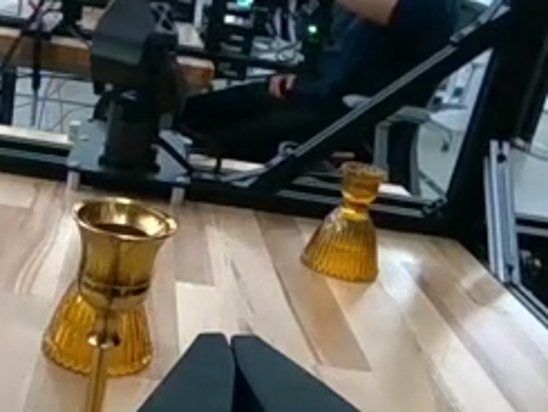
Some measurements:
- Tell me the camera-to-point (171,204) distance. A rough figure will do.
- I'd say 0.74 m.
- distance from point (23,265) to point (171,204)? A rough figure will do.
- They're about 0.23 m apart.
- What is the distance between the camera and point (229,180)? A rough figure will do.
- I'd say 0.78 m.
